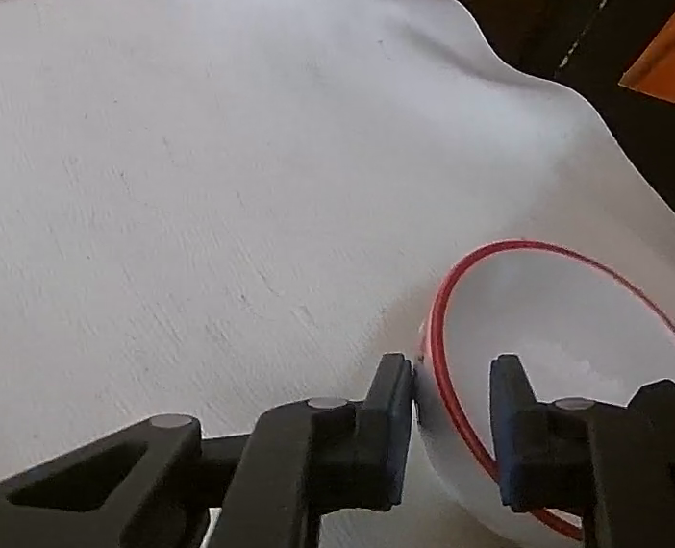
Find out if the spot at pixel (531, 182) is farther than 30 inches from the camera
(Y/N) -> N
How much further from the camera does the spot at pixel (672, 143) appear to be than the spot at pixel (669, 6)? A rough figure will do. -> 7 inches
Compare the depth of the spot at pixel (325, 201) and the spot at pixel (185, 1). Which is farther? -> the spot at pixel (185, 1)
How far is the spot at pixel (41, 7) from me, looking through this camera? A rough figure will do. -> 10 inches
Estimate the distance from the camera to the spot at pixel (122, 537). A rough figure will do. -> 3 inches
